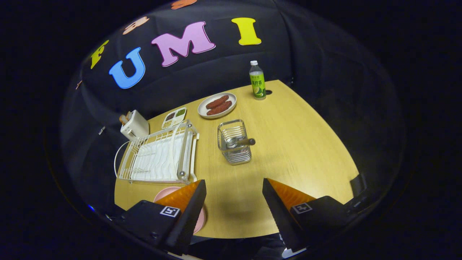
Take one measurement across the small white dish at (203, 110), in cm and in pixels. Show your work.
Physical span ≈ 20.8 cm
Edge pixels: (197, 112), (236, 99)
Span in pixels = sqrt((236 - 197)^2 + (112 - 99)^2) = 41 px
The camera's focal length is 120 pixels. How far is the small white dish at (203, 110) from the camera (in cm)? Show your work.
Depth = focal length * physical span / span in pixels = 120 * 20.8 / 41 = 60.9 cm
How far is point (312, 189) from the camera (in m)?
0.219
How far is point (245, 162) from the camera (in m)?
0.330
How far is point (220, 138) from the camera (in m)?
0.311
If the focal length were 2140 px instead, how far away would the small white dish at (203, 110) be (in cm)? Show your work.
Depth = focal length * physical span / span in pixels = 2140 * 20.8 / 41 = 1085.7 cm
